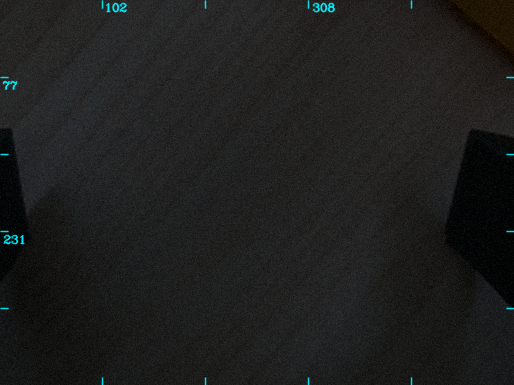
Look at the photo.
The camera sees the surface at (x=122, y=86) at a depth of 4 inches.
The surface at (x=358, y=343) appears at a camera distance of 4 inches.
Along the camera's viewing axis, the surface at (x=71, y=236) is 4 inches out.
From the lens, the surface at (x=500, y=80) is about 5 inches away.
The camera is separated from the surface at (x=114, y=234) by 4 inches.
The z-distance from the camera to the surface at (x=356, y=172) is 4 inches.
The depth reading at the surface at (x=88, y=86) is 4 inches.
